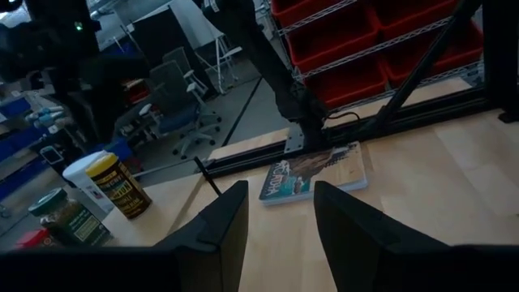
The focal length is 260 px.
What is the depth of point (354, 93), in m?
1.781
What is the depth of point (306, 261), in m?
0.401
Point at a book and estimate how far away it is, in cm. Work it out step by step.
Location: (334, 165)
Edges: (264, 185), (362, 164)
Apparent span = √((362 - 264)² + (185 - 164)²) = 100 px
True span ≈ 21.4 cm
Distance = focal length · true span / apparent span = 260 · 21.4 / 100 = 55.6 cm
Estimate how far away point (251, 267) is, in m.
0.437
